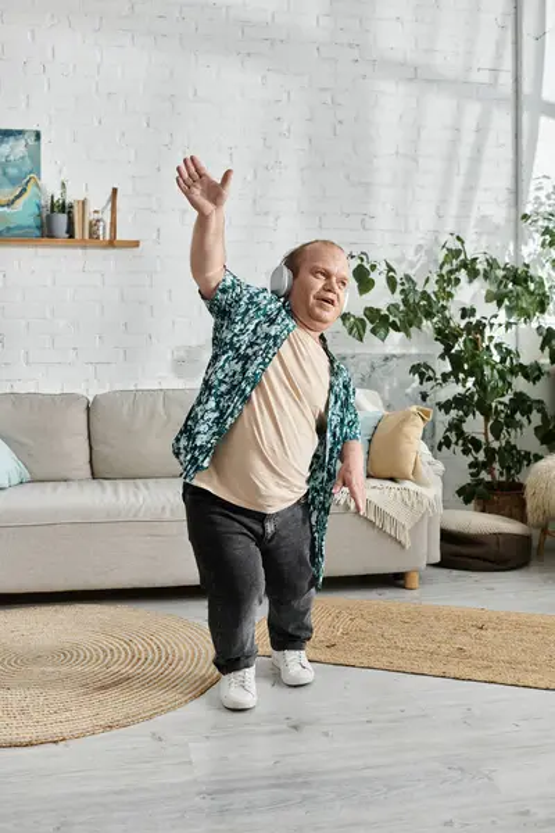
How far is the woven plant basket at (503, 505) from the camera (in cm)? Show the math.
Edges: (473, 502), (525, 502)
Physical span ~ 24.3 cm
Span in the image = 525 - 473 = 52 px
Focal length ~ 990 px
Distance = focal length * physical span / span in the image = 990 * 24.3 / 52 = 462.6 cm
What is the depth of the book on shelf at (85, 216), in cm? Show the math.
Edges: (86, 197), (85, 239)
Physical span ~ 19.0 cm
Span in the image = sqrt((86 - 85)**2 + (239 - 197)**2) = 42 px
Distance = focal length * physical span / span in the image = 990 * 19.0 / 42 = 447.9 cm
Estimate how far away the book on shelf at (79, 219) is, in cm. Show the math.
Edges: (78, 199), (78, 240)
Physical span ~ 18.3 cm
Span in the image = 240 - 199 = 41 px
Distance = focal length * physical span / span in the image = 990 * 18.3 / 41 = 441.9 cm
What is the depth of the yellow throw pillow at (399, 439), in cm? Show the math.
Edges: (414, 406), (393, 480)
Physical span ~ 30.6 cm
Span in the image = sqrt((414 - 393)**2 + (480 - 406)**2) = 77 px
Distance = focal length * physical span / span in the image = 990 * 30.6 / 77 = 393.4 cm
